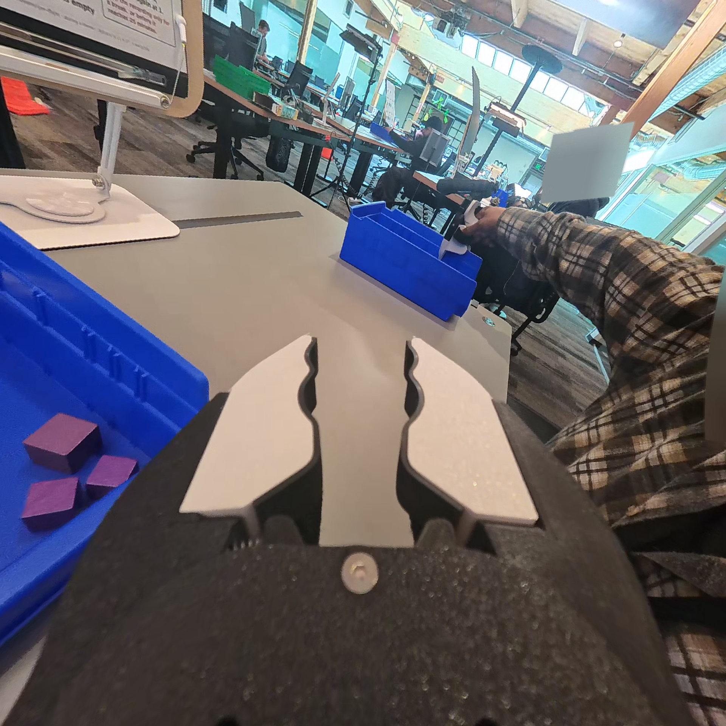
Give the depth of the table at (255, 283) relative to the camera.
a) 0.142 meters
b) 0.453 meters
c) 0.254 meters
b) 0.453 meters
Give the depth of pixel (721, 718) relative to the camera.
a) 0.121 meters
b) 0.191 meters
b) 0.191 meters
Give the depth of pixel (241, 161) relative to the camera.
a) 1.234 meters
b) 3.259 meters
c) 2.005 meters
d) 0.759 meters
b) 3.259 meters
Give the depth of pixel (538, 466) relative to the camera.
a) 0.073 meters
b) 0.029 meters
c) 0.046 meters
a) 0.073 meters
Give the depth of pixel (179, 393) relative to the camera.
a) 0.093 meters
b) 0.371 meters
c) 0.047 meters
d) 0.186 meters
d) 0.186 meters
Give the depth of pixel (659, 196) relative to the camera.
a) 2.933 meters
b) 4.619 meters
b) 4.619 meters
